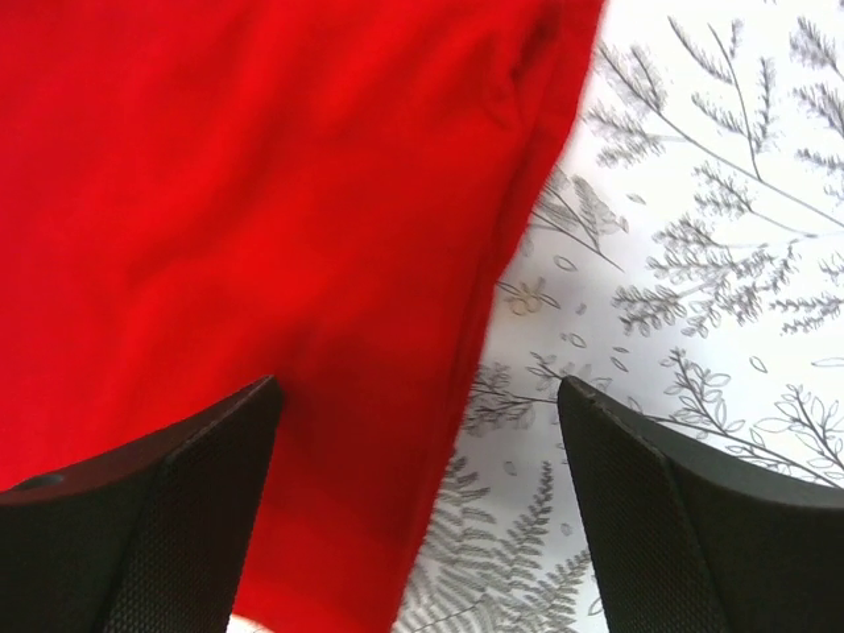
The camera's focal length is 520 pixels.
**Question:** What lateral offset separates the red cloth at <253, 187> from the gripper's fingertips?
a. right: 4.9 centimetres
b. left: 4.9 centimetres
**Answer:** b.

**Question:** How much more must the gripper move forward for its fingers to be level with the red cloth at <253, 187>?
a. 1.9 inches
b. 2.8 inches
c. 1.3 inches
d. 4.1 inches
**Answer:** a.

